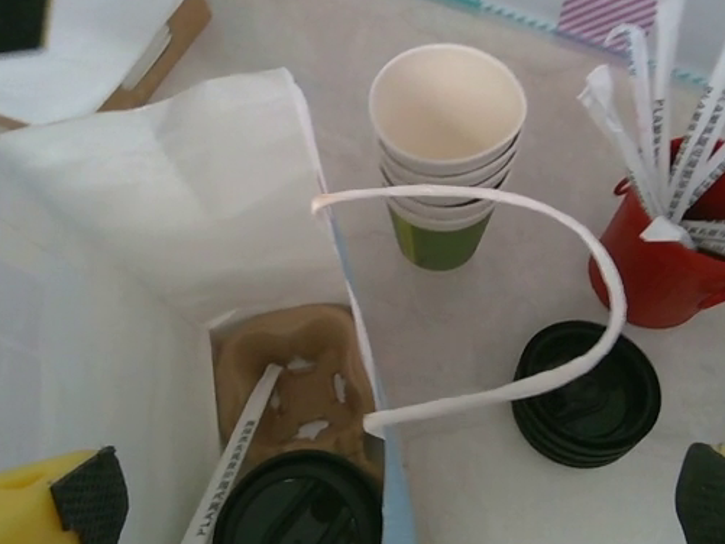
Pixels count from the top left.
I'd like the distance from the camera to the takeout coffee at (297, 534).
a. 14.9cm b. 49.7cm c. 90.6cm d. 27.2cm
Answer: d
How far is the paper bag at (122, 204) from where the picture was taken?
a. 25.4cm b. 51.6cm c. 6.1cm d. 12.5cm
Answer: a
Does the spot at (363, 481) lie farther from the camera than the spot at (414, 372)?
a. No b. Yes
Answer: a
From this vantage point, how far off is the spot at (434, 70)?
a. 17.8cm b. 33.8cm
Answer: b
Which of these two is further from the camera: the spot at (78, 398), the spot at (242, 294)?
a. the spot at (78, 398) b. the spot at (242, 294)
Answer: b
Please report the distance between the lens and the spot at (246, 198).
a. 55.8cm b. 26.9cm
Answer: b
